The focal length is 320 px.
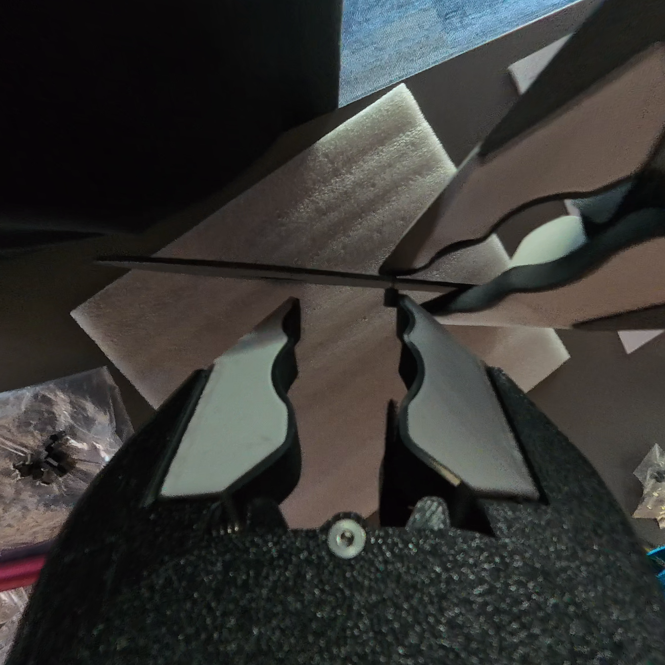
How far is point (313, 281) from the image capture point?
14.3cm

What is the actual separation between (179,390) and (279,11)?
0.562 ft

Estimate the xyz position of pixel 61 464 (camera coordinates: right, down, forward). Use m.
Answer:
(-0.207, 0.102, 0.260)

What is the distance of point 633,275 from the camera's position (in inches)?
3.66

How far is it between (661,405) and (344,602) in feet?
1.402

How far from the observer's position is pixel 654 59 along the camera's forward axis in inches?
2.62

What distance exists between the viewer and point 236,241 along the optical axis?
0.842ft

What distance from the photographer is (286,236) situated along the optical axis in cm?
26.0

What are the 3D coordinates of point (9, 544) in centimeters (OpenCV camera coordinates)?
(-24.7, 16.3, 26.4)

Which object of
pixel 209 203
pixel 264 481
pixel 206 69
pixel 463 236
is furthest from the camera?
pixel 209 203

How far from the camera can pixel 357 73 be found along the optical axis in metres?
1.261

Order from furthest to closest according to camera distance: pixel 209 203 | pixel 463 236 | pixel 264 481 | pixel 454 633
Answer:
pixel 209 203 → pixel 463 236 → pixel 264 481 → pixel 454 633

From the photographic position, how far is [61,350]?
254mm

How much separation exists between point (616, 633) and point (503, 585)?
0.63 inches

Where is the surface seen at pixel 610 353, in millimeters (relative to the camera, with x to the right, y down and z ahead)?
(271, 20, 298)

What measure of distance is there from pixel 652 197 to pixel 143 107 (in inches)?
7.55

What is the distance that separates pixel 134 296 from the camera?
0.831ft

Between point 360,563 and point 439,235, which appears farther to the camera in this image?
point 439,235

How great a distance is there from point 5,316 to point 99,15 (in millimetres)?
237

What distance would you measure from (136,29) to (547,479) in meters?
0.176

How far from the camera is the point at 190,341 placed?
0.854ft

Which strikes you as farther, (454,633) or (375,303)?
(375,303)
